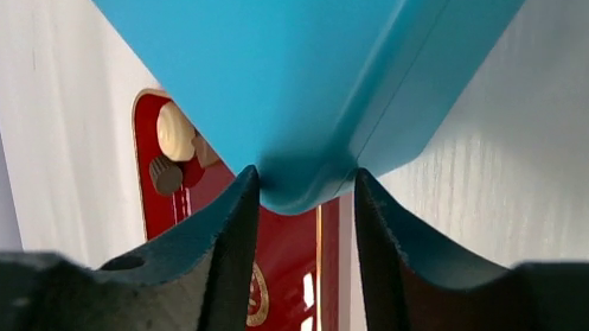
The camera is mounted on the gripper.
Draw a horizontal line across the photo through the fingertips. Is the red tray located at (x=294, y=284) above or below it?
below
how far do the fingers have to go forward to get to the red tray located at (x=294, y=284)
0.5in
